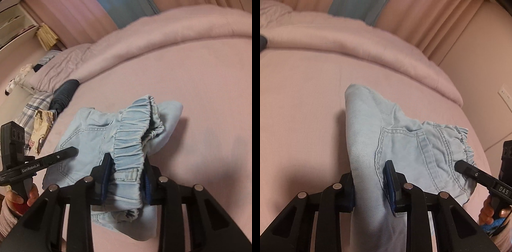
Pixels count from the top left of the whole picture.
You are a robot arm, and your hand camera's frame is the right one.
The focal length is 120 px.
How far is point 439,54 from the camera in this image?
125.3cm

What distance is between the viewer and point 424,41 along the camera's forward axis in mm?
1086

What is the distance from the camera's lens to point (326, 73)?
0.28 metres

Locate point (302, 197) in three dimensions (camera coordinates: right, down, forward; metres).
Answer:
(-0.053, 0.047, 0.054)

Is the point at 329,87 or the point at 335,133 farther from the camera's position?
the point at 329,87

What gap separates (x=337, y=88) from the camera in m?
0.26

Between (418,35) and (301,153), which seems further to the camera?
(418,35)

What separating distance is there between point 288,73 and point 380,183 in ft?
1.08

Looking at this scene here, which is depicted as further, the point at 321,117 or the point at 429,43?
the point at 429,43

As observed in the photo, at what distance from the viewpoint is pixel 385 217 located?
0.08 meters

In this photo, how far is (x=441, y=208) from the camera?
56mm

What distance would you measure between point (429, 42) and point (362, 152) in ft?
5.06

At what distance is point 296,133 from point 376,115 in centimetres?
13.0

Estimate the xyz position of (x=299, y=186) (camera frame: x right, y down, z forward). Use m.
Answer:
(-0.110, 0.078, 0.111)

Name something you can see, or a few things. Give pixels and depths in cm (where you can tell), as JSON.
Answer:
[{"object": "pink bed", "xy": [288, 116], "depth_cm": 15.7}, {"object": "pants", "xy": [394, 147]}]

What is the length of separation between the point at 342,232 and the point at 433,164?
6.35 inches

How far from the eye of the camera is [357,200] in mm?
81

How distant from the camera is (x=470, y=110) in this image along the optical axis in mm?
984
